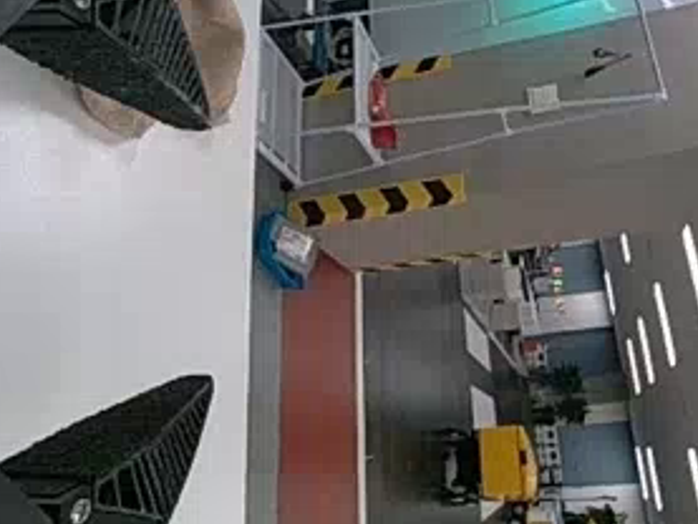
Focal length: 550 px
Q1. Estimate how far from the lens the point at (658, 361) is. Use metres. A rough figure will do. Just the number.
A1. 8.39

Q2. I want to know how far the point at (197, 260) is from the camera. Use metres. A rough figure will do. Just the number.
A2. 0.49

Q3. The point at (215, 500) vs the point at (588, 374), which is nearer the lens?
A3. point at (215, 500)

